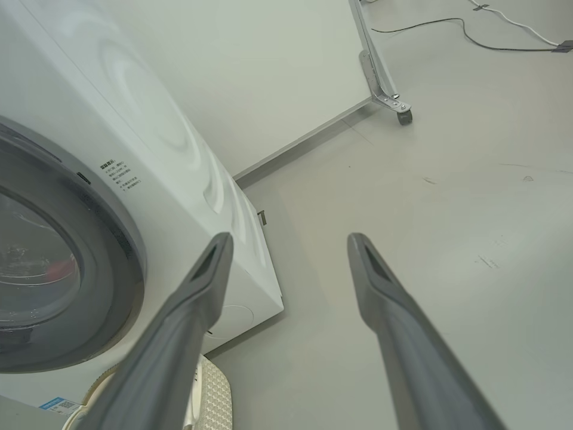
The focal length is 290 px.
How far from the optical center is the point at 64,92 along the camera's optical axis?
0.321 m

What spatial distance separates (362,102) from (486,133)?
402 millimetres

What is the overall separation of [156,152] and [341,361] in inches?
18.20

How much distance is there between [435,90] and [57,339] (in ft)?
3.969

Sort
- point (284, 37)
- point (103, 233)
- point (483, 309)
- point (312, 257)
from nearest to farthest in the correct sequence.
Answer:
point (103, 233) → point (483, 309) → point (312, 257) → point (284, 37)

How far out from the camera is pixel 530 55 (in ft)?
3.019

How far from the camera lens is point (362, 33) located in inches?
36.07

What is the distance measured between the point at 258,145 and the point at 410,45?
916 mm

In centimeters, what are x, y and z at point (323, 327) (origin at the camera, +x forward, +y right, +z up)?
(57.7, 7.3, -22.4)

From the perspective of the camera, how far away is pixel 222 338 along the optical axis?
1.975 ft

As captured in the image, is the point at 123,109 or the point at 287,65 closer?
the point at 123,109

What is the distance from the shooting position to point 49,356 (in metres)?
0.458

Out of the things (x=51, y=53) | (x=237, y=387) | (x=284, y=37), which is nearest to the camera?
(x=51, y=53)

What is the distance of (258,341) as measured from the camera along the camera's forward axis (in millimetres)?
617

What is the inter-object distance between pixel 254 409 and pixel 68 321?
1.156ft

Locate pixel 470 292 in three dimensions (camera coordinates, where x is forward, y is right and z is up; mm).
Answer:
(505, 316, -134)

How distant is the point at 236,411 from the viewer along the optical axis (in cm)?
52.5

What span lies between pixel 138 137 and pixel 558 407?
64.8 centimetres

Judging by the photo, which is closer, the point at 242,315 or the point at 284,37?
the point at 242,315

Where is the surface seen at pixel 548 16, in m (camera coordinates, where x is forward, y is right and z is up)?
(1.034, 0.897, 0.680)

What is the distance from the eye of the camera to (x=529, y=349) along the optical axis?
16.12 inches

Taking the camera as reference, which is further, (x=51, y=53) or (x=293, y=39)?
(x=293, y=39)

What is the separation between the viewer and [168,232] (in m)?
0.439
